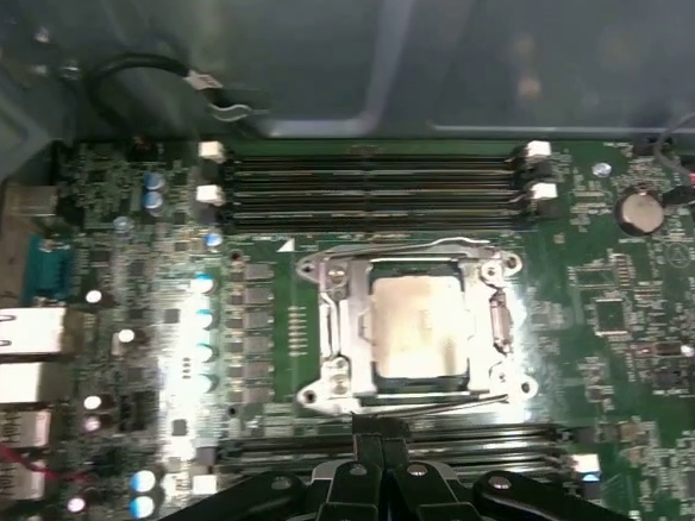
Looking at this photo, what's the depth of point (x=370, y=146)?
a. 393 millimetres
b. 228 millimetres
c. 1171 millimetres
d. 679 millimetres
b
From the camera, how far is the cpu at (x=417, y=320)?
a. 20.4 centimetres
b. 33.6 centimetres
a
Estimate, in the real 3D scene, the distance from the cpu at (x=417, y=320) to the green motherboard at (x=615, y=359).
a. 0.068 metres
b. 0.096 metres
b
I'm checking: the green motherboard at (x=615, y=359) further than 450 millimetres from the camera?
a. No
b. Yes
a
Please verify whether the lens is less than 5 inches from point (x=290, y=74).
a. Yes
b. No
b
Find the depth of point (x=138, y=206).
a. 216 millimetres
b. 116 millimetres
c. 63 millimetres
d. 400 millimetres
a
